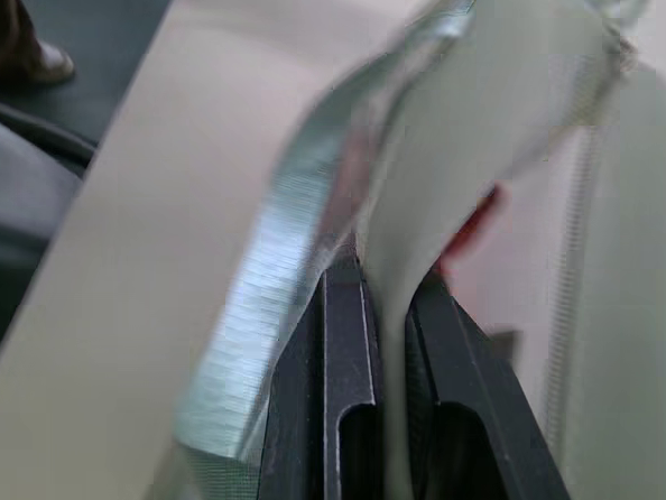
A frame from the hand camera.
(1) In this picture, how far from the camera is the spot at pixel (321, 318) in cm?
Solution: approx. 6.8 centimeters
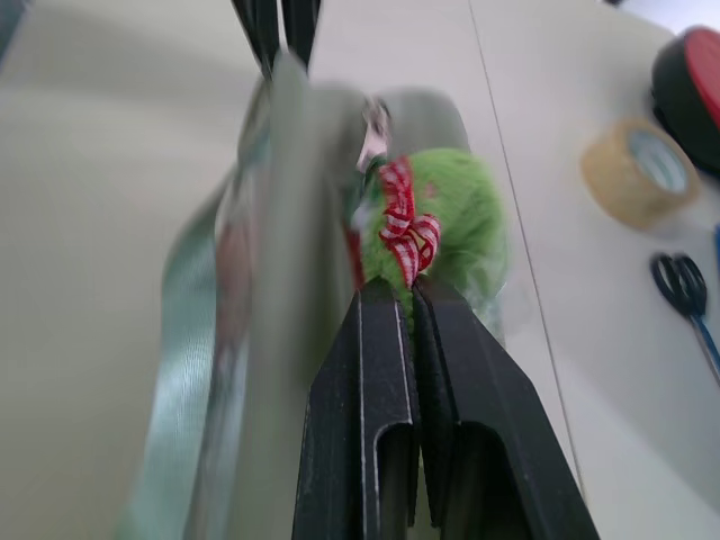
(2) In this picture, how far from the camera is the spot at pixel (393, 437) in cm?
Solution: approx. 5.8 centimeters
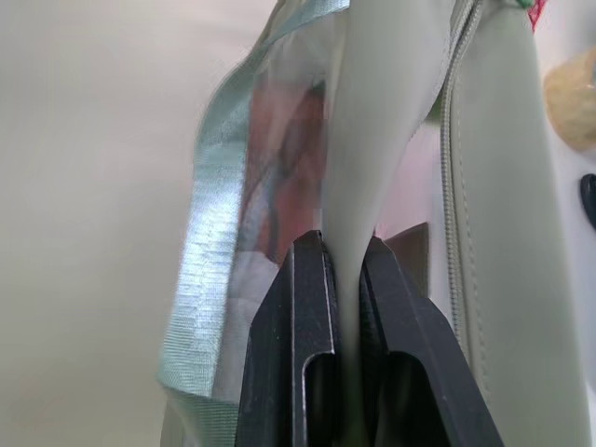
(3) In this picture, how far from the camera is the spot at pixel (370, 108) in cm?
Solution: approx. 7.3 centimeters
